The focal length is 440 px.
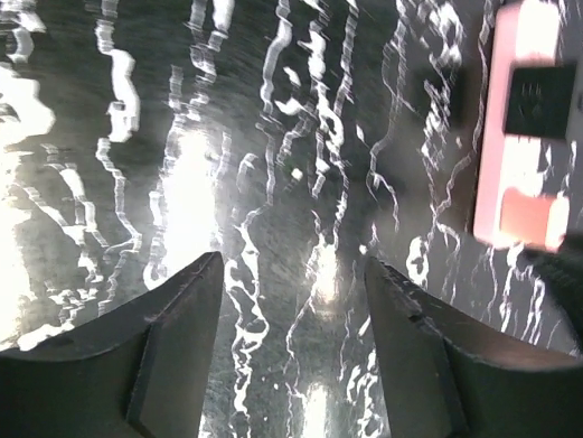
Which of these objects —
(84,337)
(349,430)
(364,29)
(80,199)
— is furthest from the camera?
(349,430)

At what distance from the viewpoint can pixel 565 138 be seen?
307 millimetres

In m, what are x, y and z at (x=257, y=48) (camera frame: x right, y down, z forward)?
(-0.022, -0.111, 0.282)

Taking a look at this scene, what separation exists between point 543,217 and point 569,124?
8.4cm

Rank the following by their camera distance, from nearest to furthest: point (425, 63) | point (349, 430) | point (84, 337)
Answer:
point (84, 337) < point (425, 63) < point (349, 430)

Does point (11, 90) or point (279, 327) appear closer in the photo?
point (11, 90)

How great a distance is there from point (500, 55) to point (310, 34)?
0.571 ft

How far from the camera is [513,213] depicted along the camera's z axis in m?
0.376

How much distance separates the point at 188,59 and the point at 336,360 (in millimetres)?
267

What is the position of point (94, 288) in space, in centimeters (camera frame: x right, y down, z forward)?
(-12.5, 4.4, 28.0)

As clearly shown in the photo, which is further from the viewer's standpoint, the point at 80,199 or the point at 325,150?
the point at 325,150

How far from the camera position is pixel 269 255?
1.067 ft

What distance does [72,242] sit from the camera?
267mm

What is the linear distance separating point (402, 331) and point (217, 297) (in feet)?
0.227

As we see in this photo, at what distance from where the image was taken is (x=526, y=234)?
0.367m

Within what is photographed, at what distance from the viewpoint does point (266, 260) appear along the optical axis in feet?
1.069

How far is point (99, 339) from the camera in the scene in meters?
0.077

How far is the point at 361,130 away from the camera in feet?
1.084

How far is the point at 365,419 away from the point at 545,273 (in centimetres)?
22.3

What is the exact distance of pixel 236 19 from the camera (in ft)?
0.892

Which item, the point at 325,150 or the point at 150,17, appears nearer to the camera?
the point at 150,17

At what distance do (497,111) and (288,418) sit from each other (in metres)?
0.317

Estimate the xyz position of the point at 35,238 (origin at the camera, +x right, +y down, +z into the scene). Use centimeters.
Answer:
(-15.1, 1.1, 25.8)
